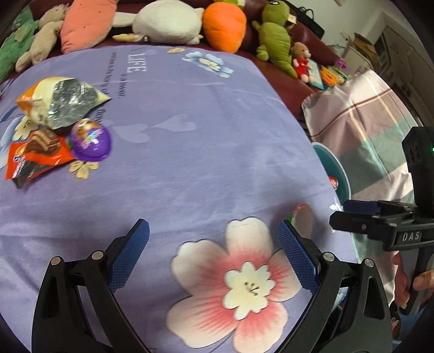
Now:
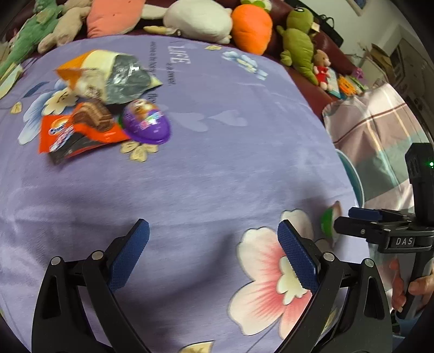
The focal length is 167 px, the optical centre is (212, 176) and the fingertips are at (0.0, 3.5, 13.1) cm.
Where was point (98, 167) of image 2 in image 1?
[51, 187]
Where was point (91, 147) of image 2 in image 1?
[46, 169]
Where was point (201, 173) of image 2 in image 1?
[136, 186]
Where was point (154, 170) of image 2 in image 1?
[93, 187]
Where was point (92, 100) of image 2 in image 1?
[43, 127]
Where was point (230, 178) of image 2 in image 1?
[168, 189]
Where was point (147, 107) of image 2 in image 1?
[87, 126]
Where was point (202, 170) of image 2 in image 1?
[138, 183]
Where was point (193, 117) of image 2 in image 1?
[136, 128]
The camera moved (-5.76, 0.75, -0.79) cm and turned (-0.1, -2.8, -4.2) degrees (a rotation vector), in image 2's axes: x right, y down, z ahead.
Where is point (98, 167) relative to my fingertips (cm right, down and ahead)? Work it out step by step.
Same point in image 1: (51, 187)
Lens distortion: too large to triangulate
Estimated depth ≈ 13.2 cm
Right of the camera ≈ -10.9 cm
Down from the camera ≈ -0.9 cm
From the fingertips = (right, down, depth) - fingertips = (-10.9, -0.9, 13.2) - (0.0, 3.5, 13.1) = (-10.9, -4.4, 0.1) cm
Is that point where the fingertips would close? no
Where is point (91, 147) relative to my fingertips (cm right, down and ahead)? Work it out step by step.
Same point in image 1: (46, 169)
Lens distortion: too large to triangulate
Estimated depth ≈ 12.2 cm
Right of the camera ≈ -11.0 cm
Down from the camera ≈ -2.6 cm
From the fingertips = (right, down, depth) - fingertips = (-11.0, -2.6, 12.2) - (0.0, 3.5, 13.1) = (-11.0, -6.1, -0.9) cm
Is that point where the fingertips would close? no
